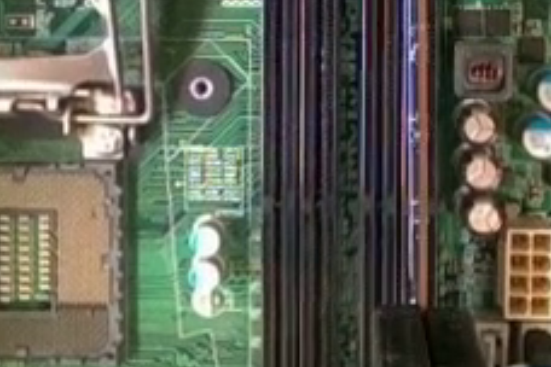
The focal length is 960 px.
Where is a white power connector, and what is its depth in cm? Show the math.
Position in the image: (525, 276)
Endpoints: (528, 228), (528, 319)
Span in the image = 319 - 228 = 91 px
Actual span ≈ 1.8 cm
Depth = focal length * actual span / span in the image = 960 * 1.8 / 91 = 19.0 cm
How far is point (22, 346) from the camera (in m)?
0.200
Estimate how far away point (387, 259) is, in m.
0.196
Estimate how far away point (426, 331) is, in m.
0.147
